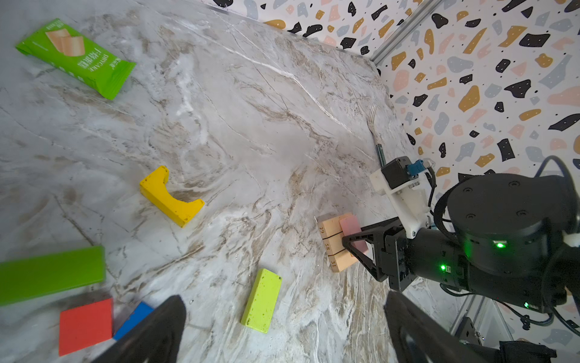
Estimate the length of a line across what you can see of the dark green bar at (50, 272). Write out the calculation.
Actual span ≈ 2.8 cm
Opposite edges: (47, 255), (55, 292)
Span in the image = √((55 − 47)² + (292 − 255)²) = 38 px
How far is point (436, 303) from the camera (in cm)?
45.1
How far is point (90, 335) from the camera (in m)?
0.16
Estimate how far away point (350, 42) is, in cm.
62.6
